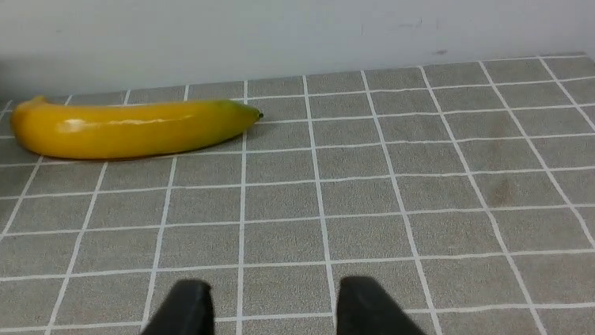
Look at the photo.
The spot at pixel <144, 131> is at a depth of 47.7 cm.
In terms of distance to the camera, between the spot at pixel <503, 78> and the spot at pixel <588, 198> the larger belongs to the spot at pixel <503, 78>.
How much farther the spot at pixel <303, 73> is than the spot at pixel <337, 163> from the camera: 12.2 cm.
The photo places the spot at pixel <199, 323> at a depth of 9.9 cm.
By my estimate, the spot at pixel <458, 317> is 36.2 cm from the camera.
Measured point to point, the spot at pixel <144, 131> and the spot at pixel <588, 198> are 28.0 cm apart.
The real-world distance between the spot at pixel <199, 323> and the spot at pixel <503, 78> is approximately 51.4 cm.
